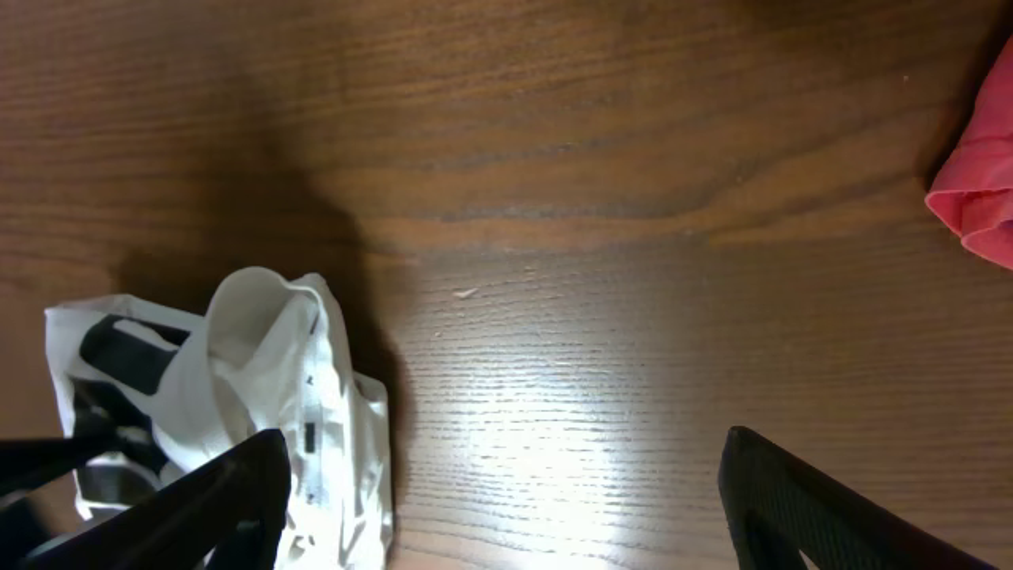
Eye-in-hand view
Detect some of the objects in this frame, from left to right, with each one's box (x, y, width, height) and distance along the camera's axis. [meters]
1. black and white cloth: [46, 268, 347, 302], 0.233 m
2. red cloth: [926, 40, 87, 229], 0.190 m

